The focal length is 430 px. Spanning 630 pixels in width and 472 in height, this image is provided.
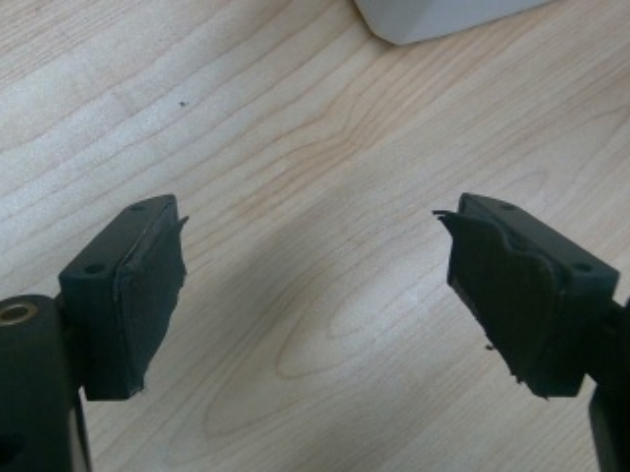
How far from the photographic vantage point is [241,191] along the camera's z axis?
0.149 metres

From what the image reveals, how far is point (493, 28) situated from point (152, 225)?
159 millimetres

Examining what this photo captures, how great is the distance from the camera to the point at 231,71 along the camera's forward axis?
0.499 feet

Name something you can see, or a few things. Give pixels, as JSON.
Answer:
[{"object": "box", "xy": [438, 14]}]

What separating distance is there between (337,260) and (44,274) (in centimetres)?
9.9

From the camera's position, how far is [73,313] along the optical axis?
71mm

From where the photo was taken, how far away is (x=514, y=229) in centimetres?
8.9

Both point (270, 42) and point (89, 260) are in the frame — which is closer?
point (89, 260)

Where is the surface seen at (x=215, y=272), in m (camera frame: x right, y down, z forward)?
(-0.034, 0.013, 0.145)

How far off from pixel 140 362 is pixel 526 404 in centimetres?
14.6

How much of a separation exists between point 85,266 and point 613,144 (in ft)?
0.655

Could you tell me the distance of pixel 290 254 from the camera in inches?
5.95

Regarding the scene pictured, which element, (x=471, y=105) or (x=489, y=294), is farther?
(x=471, y=105)

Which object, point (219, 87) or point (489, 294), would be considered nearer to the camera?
point (489, 294)

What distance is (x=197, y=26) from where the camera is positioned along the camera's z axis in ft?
0.495

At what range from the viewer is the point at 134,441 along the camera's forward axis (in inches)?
5.33

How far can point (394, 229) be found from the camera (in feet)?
0.524

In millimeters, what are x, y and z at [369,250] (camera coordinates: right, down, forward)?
(19, 5, 157)
